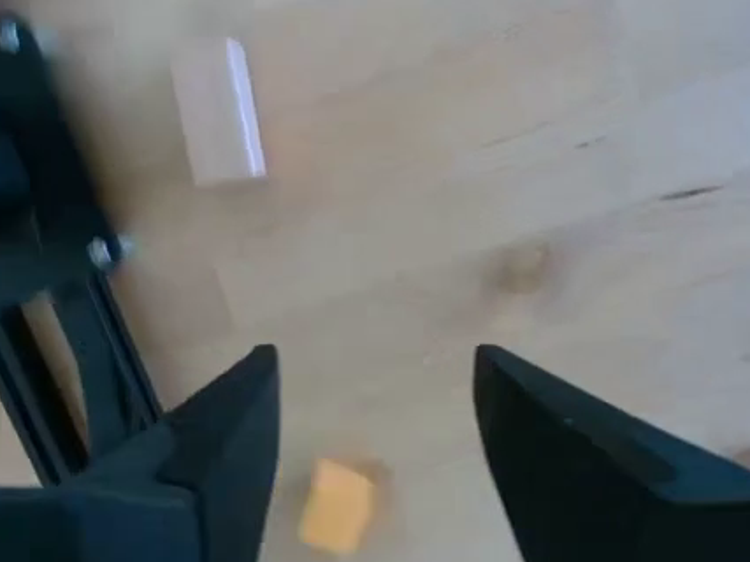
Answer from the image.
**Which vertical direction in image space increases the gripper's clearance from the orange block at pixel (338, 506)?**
Up

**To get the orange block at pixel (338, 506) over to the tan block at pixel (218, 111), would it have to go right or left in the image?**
Left

